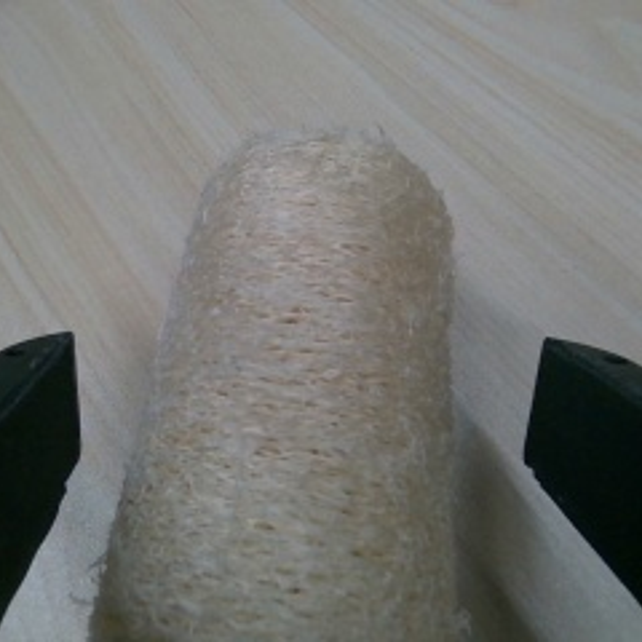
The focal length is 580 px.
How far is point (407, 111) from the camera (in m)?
0.15
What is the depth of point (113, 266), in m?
0.14
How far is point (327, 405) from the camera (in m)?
0.07
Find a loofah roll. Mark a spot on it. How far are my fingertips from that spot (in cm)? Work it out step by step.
Where the fingertips would meet: pixel (291, 354), depth ≈ 11.2 cm
Loofah roll: pixel (279, 541), depth ≈ 6.4 cm
Ahead = object depth - fingertip depth = 6.4 - 11.2 = -4.8 cm
Right of the fingertips ≈ -0.5 cm
Down from the fingertips ≈ 1.8 cm
Distance = √(ahead² + right² + down²) = √((-4.8)² + (-0.5)² + 1.8²) = 5.2 cm
